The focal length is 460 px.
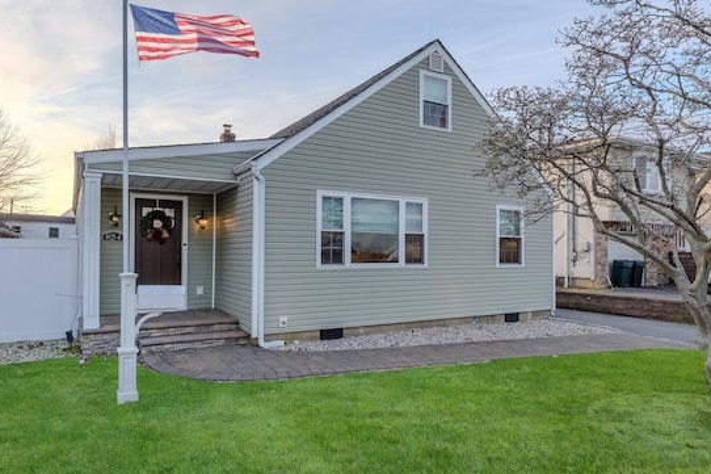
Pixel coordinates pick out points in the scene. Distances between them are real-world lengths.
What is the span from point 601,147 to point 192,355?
613 centimetres

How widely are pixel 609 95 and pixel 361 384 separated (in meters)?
4.10

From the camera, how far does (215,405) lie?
15.2 ft

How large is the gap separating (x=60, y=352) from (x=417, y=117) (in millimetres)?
7914

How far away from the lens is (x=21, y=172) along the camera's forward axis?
23792mm

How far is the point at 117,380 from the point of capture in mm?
5598

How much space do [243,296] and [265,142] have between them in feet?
9.68

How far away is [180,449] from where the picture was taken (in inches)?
140

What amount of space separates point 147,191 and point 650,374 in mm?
8924

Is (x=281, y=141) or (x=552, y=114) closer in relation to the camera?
(x=552, y=114)

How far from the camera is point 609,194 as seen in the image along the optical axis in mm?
4467

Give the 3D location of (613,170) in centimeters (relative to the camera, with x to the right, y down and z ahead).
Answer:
(254, -66, 464)

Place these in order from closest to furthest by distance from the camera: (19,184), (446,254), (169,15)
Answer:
(169,15), (446,254), (19,184)

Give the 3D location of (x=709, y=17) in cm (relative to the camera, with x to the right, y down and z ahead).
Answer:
(304, -189, 412)

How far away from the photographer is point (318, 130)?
28.1ft

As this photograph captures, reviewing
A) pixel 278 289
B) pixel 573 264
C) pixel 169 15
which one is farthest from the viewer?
pixel 573 264

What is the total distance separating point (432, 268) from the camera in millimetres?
9790

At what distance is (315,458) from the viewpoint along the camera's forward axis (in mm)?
3436

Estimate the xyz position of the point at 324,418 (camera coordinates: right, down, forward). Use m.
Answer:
(-0.30, 1.71, 4.28)

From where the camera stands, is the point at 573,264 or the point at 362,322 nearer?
the point at 362,322

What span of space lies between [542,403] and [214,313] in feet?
20.7

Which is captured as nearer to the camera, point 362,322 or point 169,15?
point 169,15

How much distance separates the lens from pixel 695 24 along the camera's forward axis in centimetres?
399
